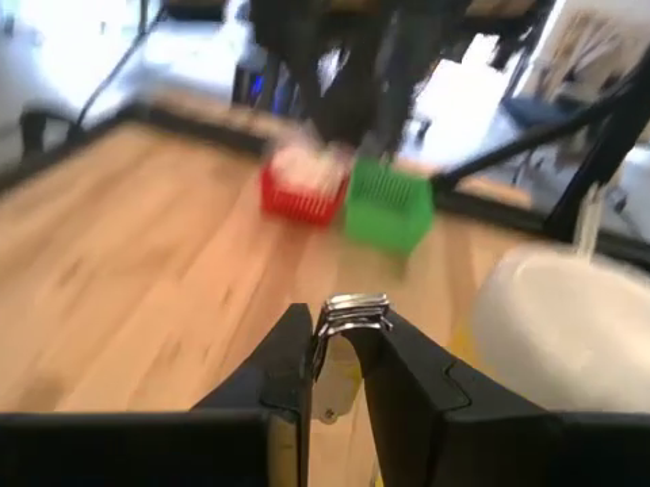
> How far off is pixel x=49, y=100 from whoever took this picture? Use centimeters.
273.8 cm.
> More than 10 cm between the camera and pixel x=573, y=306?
Yep.
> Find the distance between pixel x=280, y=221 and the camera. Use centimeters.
Maybe 58.9 cm.
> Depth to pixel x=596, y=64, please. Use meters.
I'd say 2.765 m.
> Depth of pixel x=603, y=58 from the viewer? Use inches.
108.0 in, roughly.
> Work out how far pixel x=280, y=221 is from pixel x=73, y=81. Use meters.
About 3.232 m apart.
